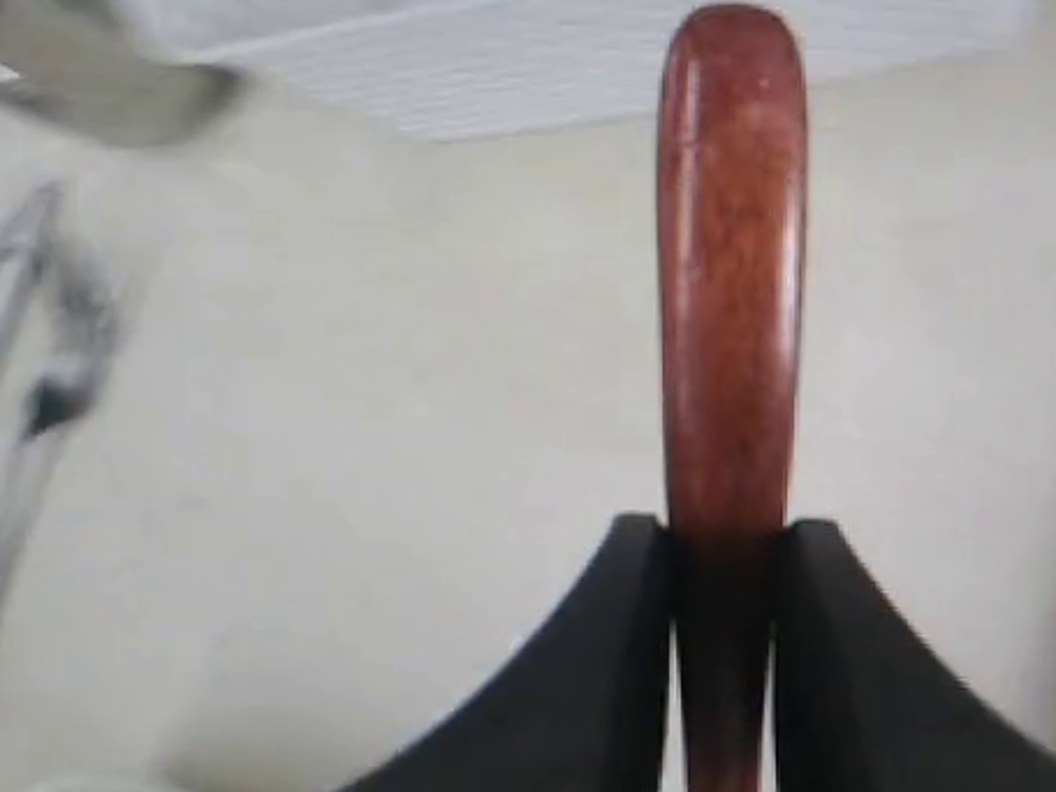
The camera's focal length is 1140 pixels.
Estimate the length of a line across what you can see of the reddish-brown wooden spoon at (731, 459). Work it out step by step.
Actual size ≈ 1.2 cm
Edge pixels: (665, 459), (790, 459)
Apparent size = 790 - 665 = 125 px
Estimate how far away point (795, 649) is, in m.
0.098
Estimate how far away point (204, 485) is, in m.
0.354
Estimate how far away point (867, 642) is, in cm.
8.9
